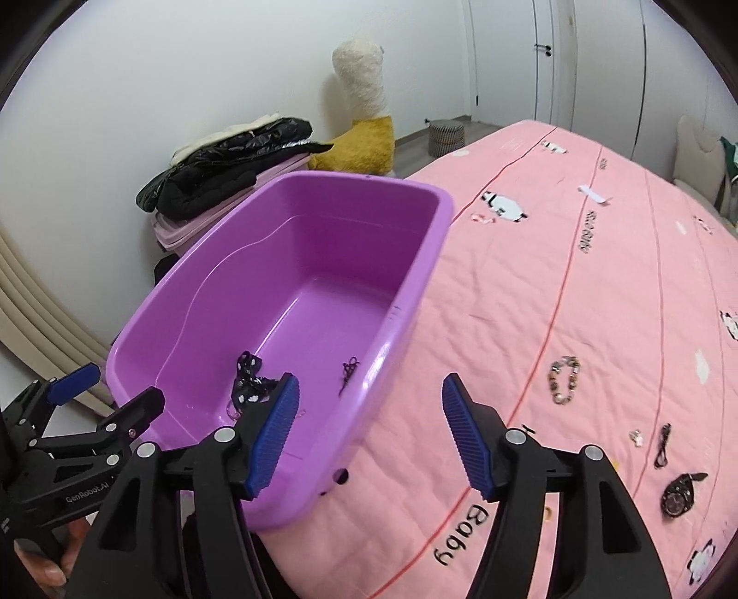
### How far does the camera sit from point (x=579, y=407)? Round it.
29 cm

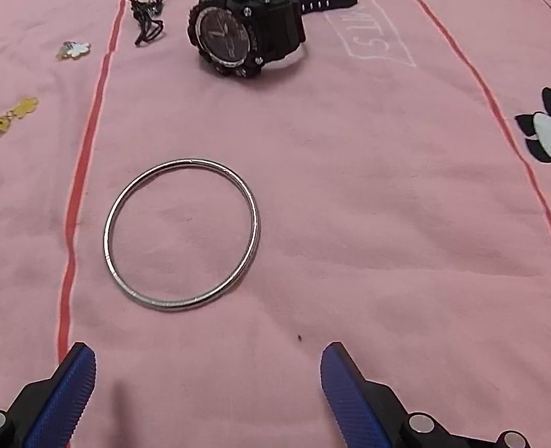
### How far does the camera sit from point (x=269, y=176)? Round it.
16 cm

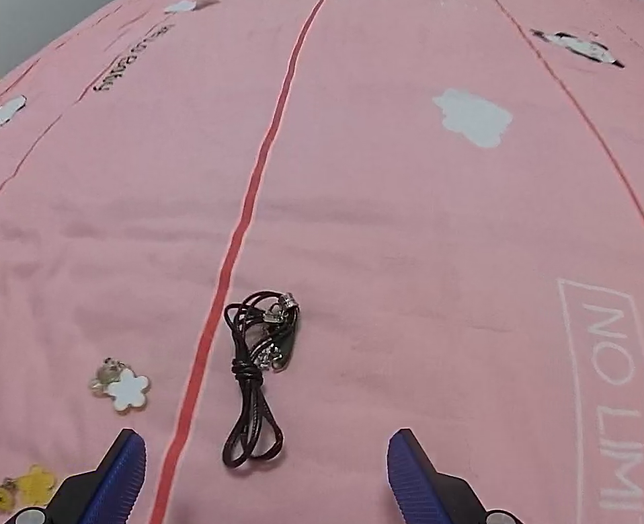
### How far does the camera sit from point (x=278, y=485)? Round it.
13 cm

